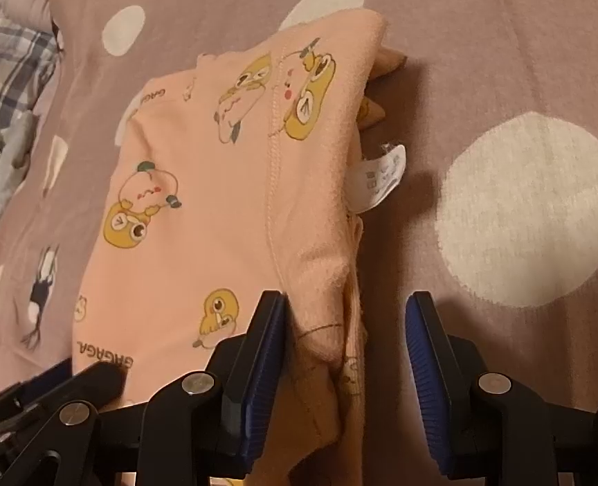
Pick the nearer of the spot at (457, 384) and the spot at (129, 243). The spot at (457, 384)
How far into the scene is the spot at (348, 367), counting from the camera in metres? ~0.107 m
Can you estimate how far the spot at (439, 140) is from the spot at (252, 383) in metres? ~0.118 m
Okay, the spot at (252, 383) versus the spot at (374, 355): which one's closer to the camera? The spot at (252, 383)
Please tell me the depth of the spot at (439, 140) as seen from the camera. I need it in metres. ~0.156 m
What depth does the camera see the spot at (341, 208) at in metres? ~0.121 m
